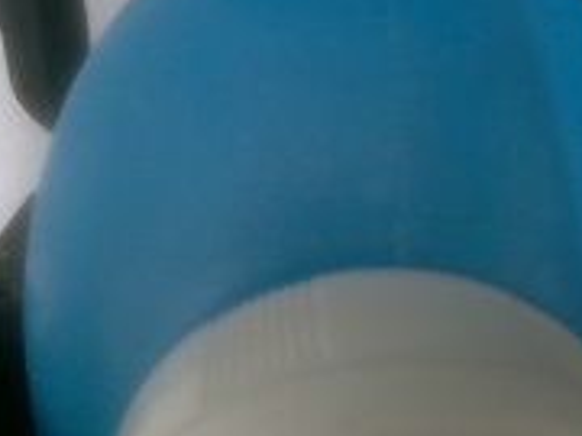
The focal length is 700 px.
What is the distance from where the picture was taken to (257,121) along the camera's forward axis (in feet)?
0.251

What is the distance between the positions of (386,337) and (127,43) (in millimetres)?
46

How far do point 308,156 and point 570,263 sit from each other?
3.0 centimetres

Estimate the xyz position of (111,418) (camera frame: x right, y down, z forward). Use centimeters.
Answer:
(-2.1, 2.3, 7.9)

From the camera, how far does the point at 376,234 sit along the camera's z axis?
7.4 centimetres

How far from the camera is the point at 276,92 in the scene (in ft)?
0.252

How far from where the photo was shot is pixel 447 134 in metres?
0.076

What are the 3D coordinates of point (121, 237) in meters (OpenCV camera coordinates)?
(-0.019, 0.002, 0.079)

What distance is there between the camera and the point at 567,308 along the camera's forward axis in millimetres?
77

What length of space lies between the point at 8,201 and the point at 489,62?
0.829ft

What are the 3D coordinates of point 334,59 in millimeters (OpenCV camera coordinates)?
(5, -17, 77)

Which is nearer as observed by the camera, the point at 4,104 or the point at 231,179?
the point at 231,179

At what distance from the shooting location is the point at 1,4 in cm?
12.0

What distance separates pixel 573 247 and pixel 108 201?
51 mm

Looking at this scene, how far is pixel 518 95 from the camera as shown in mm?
78

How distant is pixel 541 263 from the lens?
76 mm

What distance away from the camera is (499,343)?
0.206 ft
